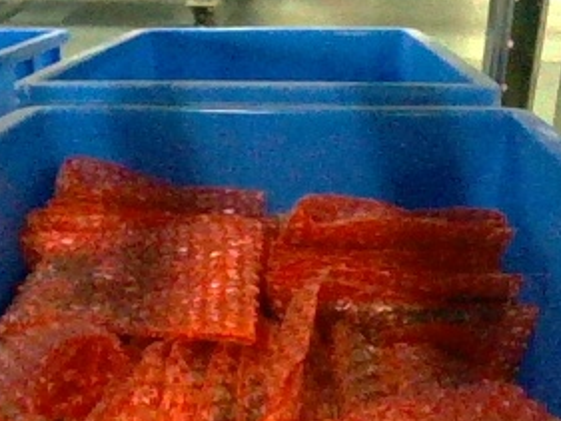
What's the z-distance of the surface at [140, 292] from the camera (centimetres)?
Looks like 43.8 centimetres.
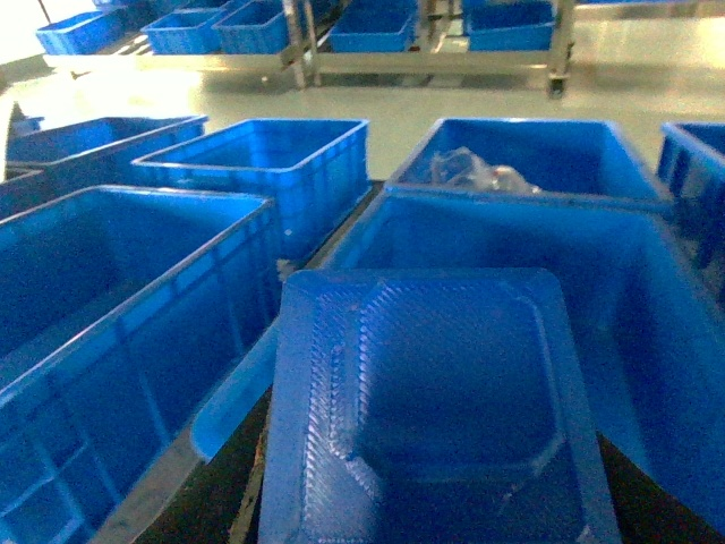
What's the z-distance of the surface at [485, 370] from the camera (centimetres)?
Looks like 6.5 centimetres.
